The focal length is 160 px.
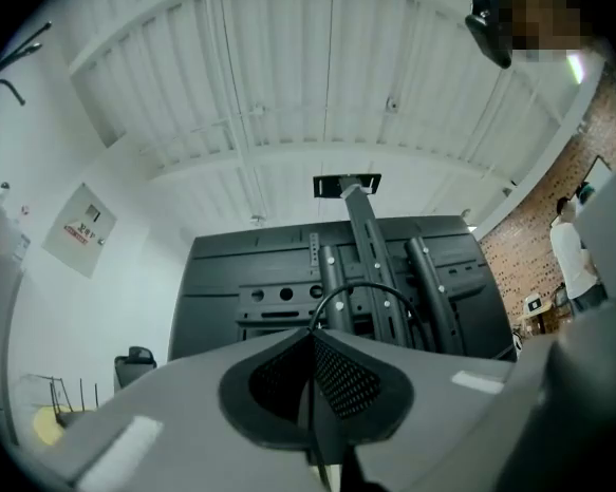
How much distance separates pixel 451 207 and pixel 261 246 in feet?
10.676

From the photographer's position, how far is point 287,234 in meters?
0.546

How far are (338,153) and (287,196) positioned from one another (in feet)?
2.756

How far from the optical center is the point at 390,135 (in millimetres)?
1323

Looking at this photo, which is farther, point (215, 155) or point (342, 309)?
point (215, 155)

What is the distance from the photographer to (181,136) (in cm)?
112.2

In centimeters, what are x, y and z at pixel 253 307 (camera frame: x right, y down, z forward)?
(-11.9, 13.4, 32.1)

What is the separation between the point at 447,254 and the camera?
0.354 m

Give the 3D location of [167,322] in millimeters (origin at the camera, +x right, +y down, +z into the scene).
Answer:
(-1777, 952, 1495)

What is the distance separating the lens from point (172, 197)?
5.495ft

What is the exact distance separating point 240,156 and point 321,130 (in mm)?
770

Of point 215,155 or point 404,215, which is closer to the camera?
point 215,155

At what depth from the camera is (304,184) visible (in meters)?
1.816

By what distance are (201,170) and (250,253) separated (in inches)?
55.25

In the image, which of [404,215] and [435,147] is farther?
[404,215]

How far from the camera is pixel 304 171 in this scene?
1.670 m

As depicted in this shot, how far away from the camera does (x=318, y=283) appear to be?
34.2cm
